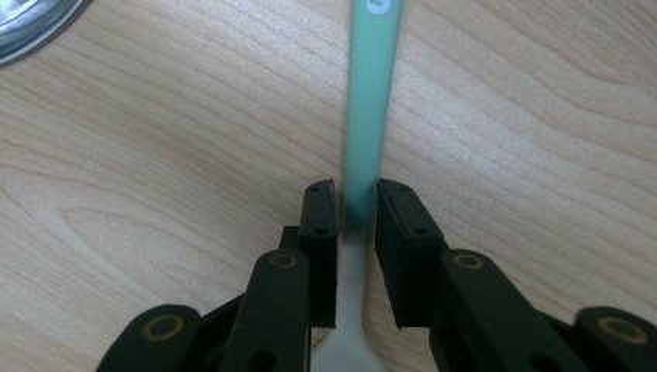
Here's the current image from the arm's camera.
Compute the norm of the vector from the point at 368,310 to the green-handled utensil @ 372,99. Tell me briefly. About 6.2 centimeters.
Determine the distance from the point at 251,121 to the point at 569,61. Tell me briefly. About 10.1 centimeters.
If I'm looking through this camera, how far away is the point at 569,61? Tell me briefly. It's 10.3 centimeters away.
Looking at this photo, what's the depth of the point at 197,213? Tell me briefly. I'd say 11.4 centimeters.
